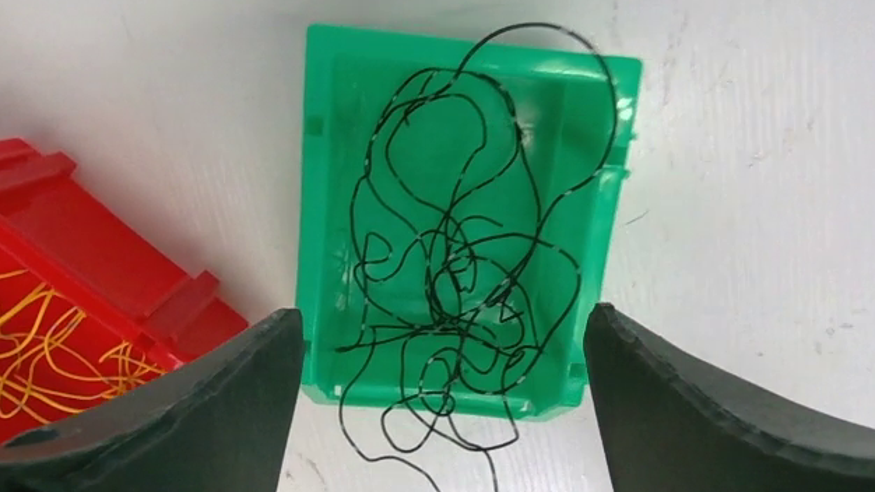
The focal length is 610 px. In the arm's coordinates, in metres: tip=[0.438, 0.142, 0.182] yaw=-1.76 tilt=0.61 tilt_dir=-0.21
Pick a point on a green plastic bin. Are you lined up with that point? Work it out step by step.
Green plastic bin: at (323, 183)
Spot straight below the gripper: (442, 195)
Offset right in the picture: about -0.045 m
Offset up in the picture: about 0.019 m
Picture right, in the arm's axes = (cos(yaw), sin(yaw)) = (cos(-1.76), sin(-1.76)) = (-0.188, -0.982)
Picture up, in the arm's axes = (-sin(yaw), cos(yaw)) = (0.982, -0.188)
Move = offset right * picture right + offset up * picture up = -0.045 * (-0.188, -0.982) + 0.019 * (0.982, -0.188) = (0.027, 0.041) m
Goal = tip + move = (0.438, 0.142) + (0.027, 0.041) = (0.465, 0.183) m
Length of the move = sqrt(0.027^2 + 0.041^2) = 0.049 m
Lined up (within 0.02 m)? 0.049 >= 0.02, so no
